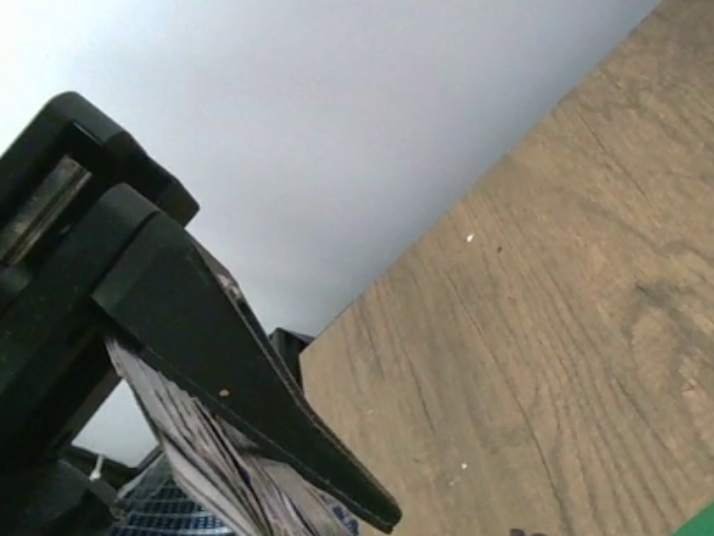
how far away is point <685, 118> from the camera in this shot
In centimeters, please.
42.7cm

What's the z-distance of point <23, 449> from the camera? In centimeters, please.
15.1cm

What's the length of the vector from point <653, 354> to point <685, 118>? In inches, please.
6.4in

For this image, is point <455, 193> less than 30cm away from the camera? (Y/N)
N

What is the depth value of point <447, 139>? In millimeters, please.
626mm

